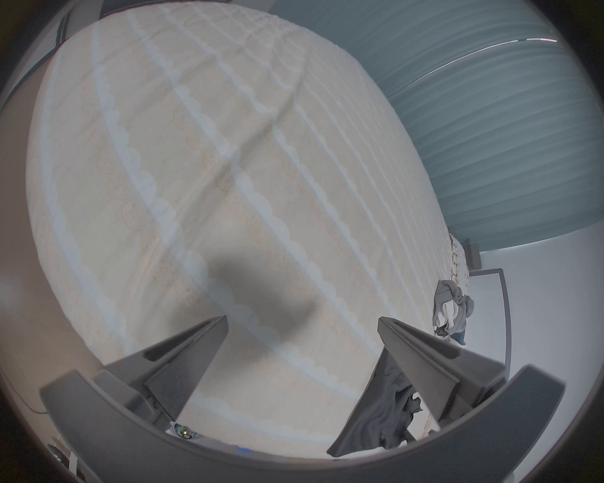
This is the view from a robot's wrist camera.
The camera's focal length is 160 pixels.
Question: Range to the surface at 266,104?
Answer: approximately 16.7 cm

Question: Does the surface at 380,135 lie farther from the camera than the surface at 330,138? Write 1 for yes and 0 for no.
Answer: 1

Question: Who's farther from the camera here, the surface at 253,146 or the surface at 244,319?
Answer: the surface at 253,146

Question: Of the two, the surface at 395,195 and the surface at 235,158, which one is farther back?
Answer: the surface at 395,195

